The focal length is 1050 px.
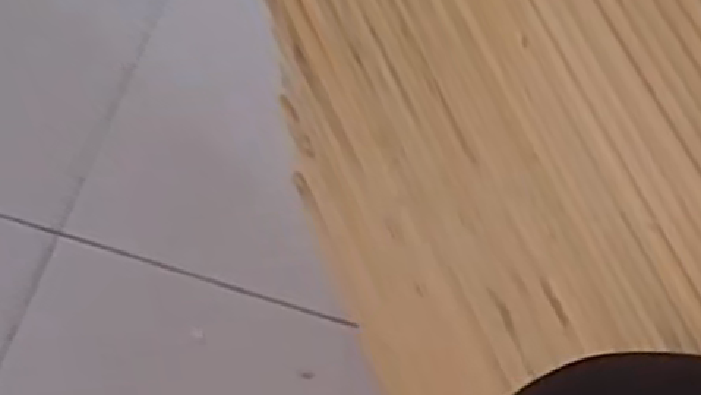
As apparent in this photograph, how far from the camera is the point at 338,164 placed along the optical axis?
58.2 cm

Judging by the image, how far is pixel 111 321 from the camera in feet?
2.21

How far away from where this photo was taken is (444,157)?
44.9 cm

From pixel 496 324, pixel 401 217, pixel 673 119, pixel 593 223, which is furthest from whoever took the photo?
pixel 401 217

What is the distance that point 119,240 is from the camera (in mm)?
702

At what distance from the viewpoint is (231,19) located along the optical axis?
74.4 centimetres

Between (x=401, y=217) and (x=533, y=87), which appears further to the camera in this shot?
(x=401, y=217)

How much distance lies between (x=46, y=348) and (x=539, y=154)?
0.41m

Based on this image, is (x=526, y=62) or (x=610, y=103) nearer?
(x=610, y=103)

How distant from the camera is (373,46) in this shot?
48.7cm

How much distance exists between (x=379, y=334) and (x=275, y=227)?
0.13 m

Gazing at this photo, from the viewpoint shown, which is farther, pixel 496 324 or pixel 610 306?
pixel 496 324

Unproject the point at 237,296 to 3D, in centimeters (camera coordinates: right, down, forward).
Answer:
(-7.1, 6.4, 68.9)

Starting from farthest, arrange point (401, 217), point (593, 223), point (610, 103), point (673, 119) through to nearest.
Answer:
point (401, 217) > point (593, 223) > point (610, 103) > point (673, 119)

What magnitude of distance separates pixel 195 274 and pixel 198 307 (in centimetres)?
2.4

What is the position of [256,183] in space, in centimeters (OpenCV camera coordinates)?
(-6.1, -0.9, 72.1)

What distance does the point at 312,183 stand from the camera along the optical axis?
24.61 inches

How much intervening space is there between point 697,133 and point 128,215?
0.50m

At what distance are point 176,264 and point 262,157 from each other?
0.304ft

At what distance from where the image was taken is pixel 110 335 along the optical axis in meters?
0.67

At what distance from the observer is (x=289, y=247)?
70.3cm

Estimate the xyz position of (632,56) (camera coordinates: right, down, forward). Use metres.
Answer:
(0.081, -0.041, 0.294)
